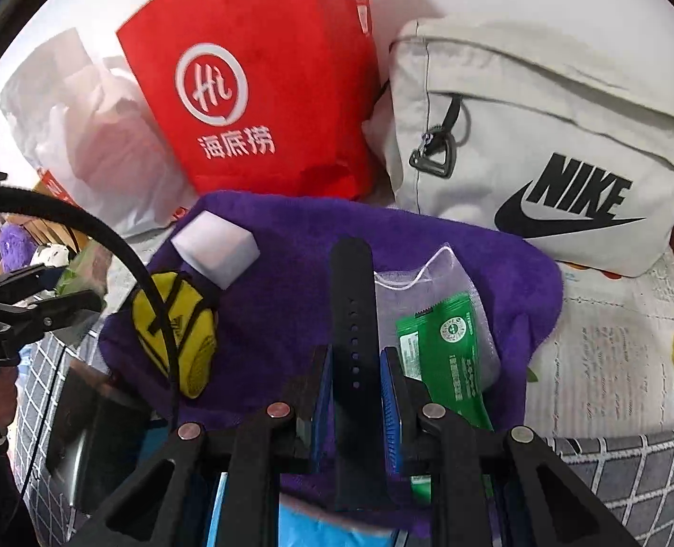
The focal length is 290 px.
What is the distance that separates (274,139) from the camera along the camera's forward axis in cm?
23.4

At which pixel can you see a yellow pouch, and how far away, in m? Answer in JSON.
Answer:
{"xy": [179, 331], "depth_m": 0.207}

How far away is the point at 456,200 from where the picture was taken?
20.6cm

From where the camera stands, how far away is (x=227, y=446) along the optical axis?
0.223 feet

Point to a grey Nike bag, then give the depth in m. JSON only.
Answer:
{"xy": [540, 148], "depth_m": 0.153}

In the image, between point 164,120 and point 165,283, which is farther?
point 164,120

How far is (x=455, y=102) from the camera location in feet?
0.561

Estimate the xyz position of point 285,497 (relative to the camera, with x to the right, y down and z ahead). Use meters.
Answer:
(-0.027, 0.107, 0.109)

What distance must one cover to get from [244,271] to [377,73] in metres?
0.235

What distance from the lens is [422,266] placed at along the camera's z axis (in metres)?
0.217

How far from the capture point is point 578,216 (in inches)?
6.41

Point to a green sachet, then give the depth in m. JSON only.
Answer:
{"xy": [445, 361], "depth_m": 0.161}

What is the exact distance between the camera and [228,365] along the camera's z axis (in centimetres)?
20.3

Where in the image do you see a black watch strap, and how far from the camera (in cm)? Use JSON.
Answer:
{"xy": [353, 338], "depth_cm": 12.7}

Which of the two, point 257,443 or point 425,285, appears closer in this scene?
point 257,443

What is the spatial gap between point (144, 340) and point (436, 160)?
0.286m

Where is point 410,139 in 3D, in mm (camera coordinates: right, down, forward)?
(56, -106, 208)

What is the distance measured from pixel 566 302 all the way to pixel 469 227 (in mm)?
108

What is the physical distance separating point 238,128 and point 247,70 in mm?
62

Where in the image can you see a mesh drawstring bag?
(435, 290)

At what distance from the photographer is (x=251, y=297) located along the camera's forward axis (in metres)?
0.242

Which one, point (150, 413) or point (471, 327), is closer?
point (471, 327)
